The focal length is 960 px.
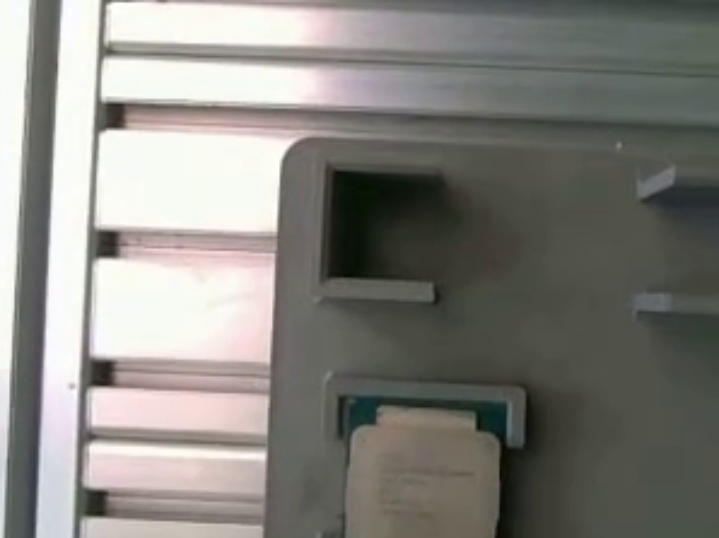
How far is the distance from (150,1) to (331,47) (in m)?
0.059

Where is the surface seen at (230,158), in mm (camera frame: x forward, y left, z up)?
(299, 40, 34)

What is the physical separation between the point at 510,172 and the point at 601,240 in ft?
0.112

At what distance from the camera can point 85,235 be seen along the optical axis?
301mm

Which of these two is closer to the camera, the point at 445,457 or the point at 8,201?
the point at 445,457

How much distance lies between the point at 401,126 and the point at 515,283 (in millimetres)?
60

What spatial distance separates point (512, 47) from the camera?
294 millimetres

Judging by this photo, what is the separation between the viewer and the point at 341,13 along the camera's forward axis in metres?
0.298

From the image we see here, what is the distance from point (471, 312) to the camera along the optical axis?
28.6 cm

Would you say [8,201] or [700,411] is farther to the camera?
[8,201]

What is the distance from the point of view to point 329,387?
0.906 feet

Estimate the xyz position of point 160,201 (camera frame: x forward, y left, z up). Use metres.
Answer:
(0.300, 0.061, 0.021)

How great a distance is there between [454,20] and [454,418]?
12.2cm

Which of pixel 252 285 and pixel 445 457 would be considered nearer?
pixel 445 457

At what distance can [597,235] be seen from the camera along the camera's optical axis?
285mm

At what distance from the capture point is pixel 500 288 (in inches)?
11.25

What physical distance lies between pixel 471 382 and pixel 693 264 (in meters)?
0.075

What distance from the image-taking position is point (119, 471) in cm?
29.9

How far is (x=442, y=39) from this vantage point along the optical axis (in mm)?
296

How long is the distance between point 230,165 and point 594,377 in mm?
128

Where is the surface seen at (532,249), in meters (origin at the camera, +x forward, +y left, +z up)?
(0.286, -0.052, 0.006)
